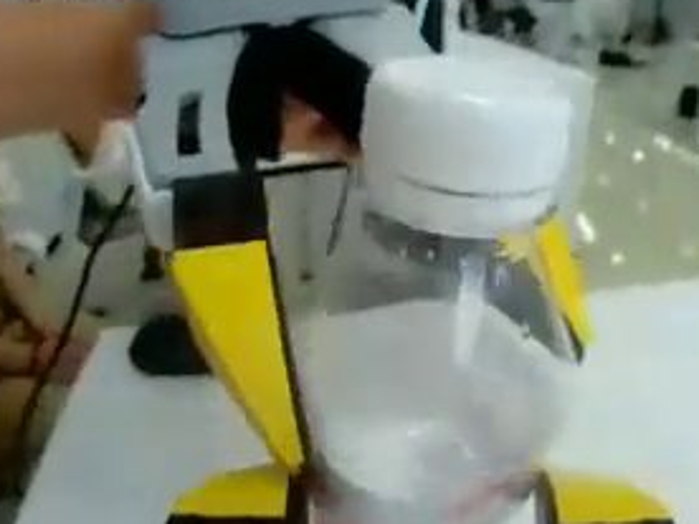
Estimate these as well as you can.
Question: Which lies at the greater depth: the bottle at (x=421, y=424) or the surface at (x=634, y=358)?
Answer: The surface at (x=634, y=358), I'd say.

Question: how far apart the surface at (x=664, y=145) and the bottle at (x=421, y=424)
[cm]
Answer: Roughly 410.3 cm.

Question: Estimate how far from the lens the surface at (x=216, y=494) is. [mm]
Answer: The depth is 97 mm.

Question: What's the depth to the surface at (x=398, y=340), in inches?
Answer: I'd estimate 3.6 in.

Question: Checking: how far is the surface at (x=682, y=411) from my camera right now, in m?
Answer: Approximately 0.350 m.

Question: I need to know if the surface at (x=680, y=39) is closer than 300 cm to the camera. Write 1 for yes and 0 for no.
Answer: 0

